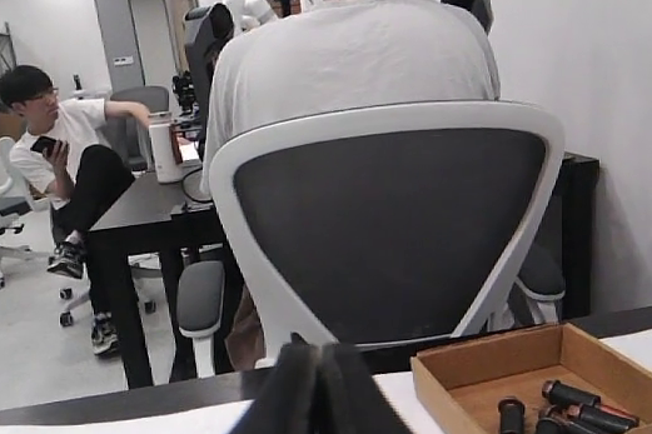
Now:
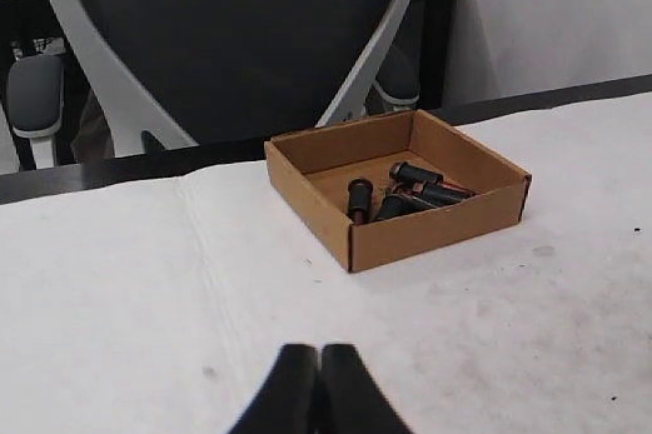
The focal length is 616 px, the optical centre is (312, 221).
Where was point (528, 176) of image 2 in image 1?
out of view
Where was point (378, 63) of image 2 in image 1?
[519, 262]
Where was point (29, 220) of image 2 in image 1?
[195, 431]
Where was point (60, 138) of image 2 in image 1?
[218, 336]
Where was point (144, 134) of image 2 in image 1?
[294, 335]
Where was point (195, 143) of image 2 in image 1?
[339, 342]
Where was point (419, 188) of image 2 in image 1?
[576, 411]
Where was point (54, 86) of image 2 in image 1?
[216, 289]
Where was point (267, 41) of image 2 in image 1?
[408, 250]
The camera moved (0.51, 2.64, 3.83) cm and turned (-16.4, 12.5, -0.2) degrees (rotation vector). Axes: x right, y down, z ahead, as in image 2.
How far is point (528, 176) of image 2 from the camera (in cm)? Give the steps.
In image 1: out of view, so can't triangulate
Depth by eye ≈ 45.0 cm
